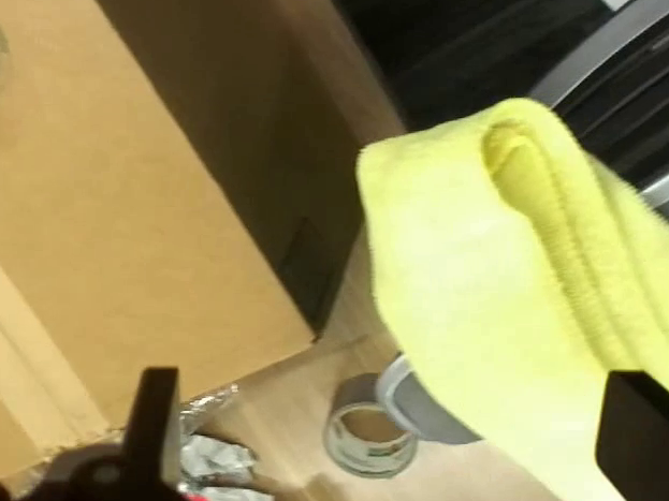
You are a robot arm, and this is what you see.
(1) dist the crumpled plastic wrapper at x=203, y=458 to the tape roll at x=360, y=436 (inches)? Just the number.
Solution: 7
